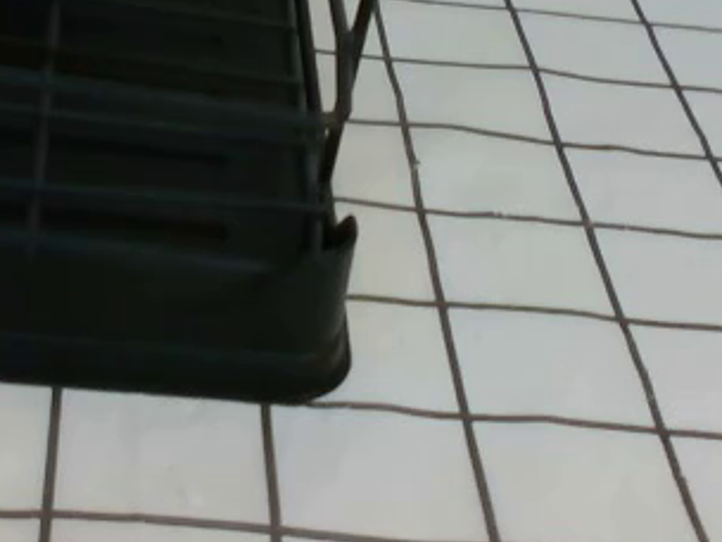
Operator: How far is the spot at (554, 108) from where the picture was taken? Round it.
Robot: 41 cm
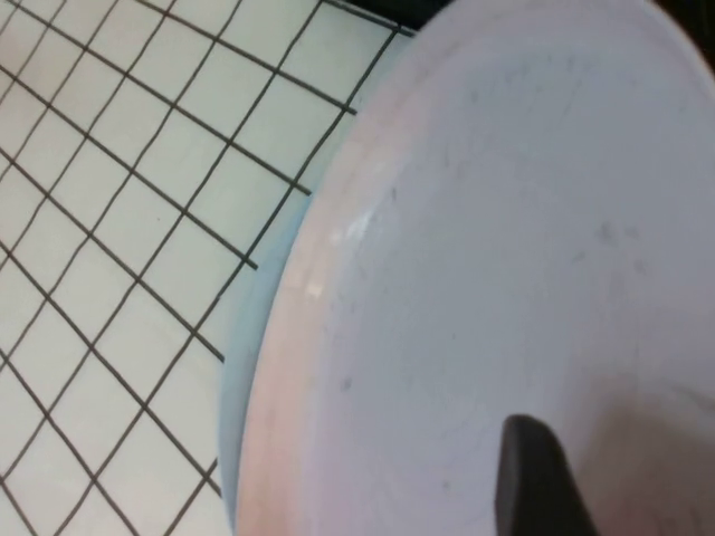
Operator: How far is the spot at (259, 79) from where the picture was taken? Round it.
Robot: 37 cm
